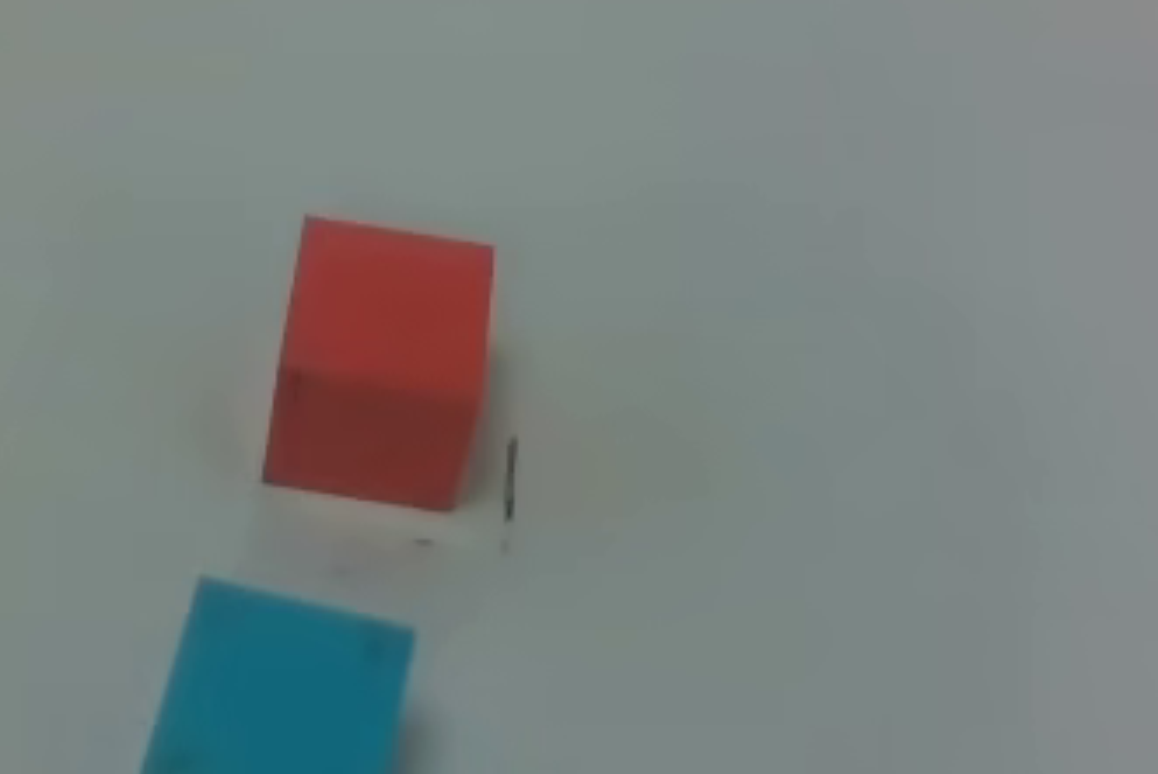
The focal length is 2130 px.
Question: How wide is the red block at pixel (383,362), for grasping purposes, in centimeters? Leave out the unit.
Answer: 3.9

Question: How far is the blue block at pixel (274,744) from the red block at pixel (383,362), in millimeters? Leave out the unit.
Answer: 84

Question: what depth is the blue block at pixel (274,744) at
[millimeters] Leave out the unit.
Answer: 358

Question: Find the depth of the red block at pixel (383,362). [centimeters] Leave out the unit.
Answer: 40.6

